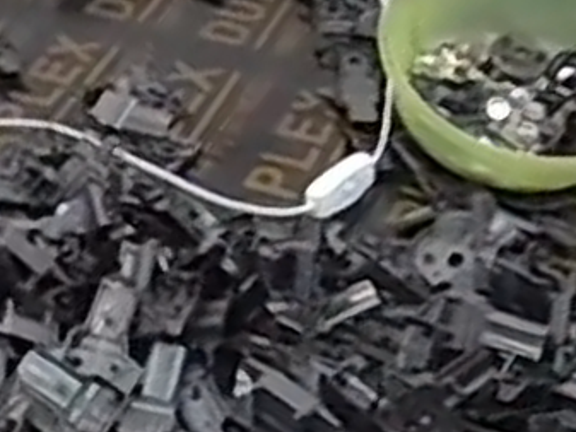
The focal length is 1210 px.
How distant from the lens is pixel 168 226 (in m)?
0.71

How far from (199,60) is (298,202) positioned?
0.19 m

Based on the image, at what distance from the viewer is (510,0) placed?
33.19 inches

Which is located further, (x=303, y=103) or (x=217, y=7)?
(x=217, y=7)

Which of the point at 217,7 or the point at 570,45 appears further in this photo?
the point at 217,7

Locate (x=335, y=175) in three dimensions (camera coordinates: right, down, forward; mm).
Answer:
(30, -25, 759)

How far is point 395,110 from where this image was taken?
0.79m

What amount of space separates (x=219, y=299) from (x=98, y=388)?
93 millimetres

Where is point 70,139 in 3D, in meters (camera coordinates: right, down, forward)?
(-0.144, -0.051, 0.800)

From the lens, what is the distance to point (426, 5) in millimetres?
837

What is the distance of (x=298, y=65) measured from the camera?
894mm

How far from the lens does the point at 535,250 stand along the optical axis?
74.2cm

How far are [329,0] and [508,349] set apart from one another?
40.3 cm

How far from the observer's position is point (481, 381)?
0.61m

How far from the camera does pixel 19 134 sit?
82.2 centimetres

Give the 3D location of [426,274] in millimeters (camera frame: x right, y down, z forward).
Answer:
(80, 34, 704)

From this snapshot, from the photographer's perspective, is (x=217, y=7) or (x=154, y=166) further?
(x=217, y=7)

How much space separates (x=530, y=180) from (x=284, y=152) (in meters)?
0.17

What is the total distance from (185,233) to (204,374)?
0.319ft

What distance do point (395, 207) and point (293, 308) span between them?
0.454ft

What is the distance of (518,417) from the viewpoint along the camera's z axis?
0.62m
